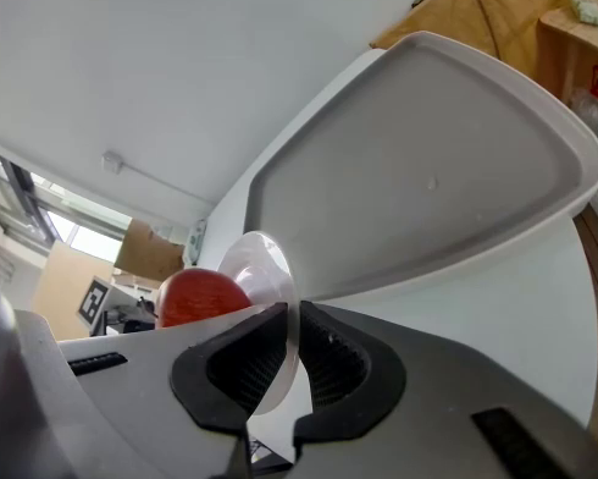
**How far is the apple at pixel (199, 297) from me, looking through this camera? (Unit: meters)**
0.131 meters

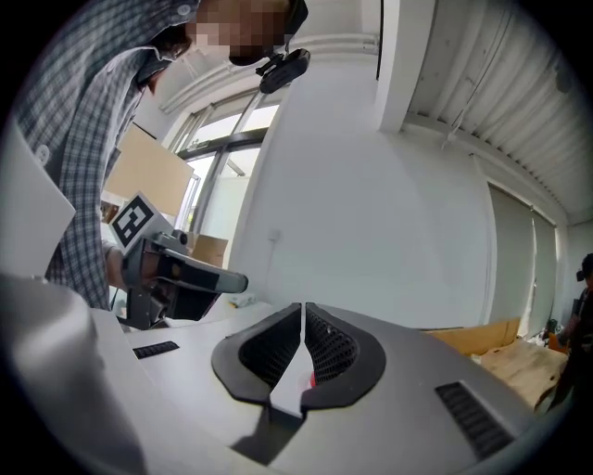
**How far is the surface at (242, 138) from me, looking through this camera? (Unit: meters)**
1.727 meters

